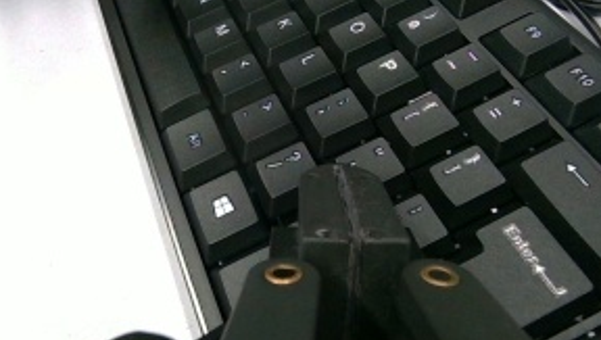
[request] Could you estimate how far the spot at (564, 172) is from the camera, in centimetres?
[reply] Estimated at 10.7 cm.
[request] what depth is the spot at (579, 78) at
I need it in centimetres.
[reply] 11.9 cm or so.
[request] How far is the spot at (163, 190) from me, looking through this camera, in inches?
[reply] It's 5.0 in away.
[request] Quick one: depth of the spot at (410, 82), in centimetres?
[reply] Its depth is about 12.7 cm.
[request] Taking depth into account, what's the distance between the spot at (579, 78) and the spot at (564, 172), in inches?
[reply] About 1.1 in apart.
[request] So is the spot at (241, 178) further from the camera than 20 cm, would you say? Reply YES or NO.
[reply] NO
